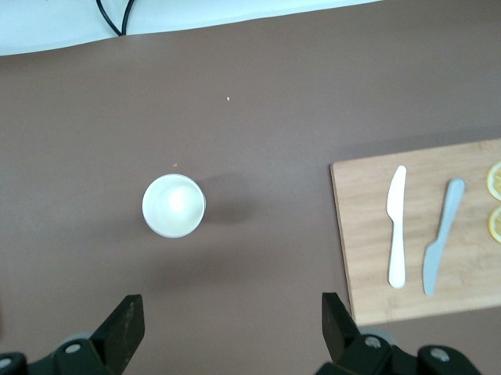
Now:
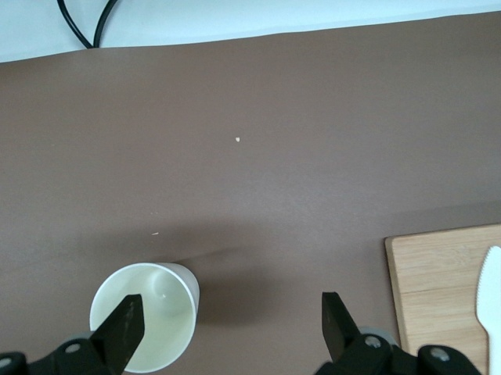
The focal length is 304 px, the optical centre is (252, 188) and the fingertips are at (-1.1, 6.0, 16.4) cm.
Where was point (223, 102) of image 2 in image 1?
[217, 72]
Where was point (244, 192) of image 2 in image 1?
[234, 135]
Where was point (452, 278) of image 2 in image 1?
[372, 188]
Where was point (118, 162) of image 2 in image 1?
[146, 117]
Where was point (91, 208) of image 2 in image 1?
[129, 150]
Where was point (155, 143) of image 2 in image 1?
[170, 103]
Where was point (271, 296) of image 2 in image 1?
[254, 204]
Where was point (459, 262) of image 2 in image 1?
[377, 177]
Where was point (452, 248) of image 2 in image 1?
[373, 168]
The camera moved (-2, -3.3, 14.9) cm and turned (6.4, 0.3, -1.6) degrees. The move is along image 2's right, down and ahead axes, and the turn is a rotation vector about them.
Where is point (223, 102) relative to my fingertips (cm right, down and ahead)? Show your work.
Match in image 1: (217, 72)
Lens distortion: small
With the camera's turn undone = (217, 72) rotated by (-6.4, -0.3, 1.6) degrees = (219, 108)
Shift in y = 108 - 102 = 6 px, too small to triangulate
Estimated depth ≈ 32.1 cm
Right of the camera = (x - centre x) × depth / focal length = (223 - 252) × 32.1 / 304 = -3.1 cm
Down from the camera = (y - centre y) × depth / focal length = (102 - 188) × 32.1 / 304 = -9.1 cm
From the fingertips = (right, down, depth) - fingertips = (-3.1, -9.1, 32.1) - (-1.1, 6.0, 16.4) = (-2.0, -15.1, 15.7) cm
Is that point where the fingertips would close? no
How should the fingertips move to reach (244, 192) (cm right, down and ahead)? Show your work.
Match in image 1: (234, 135)
Lens distortion: small
With the camera's turn undone = (234, 135) rotated by (-6.4, -0.3, 1.6) degrees = (234, 169)
Shift in y = 169 - 192 = -23 px
Pixels from centre = 169 - 188 = -19 px
Depth = (focal length × move down - pixels from centre × move ahead) / shift = (304 × (-3.3) - (-19) × 14.9) / (-23) = (-1003.2 - (-283.1)) / (-23) = -720.1 / (-23) = 31.3 cm
Right of the camera = (x - centre x) × depth / focal length = (244 - 252) × 31.3 / 304 = -0.8 cm
Down from the camera = (y - centre y) × depth / focal length = (192 - 188) × 31.3 / 304 = 0.4 cm
From the fingertips = (right, down, depth) - fingertips = (-0.8, 0.4, 31.3) - (-1.1, 6.0, 16.4) = (0.3, -5.6, 14.9) cm
Is that point where the fingertips would close? no
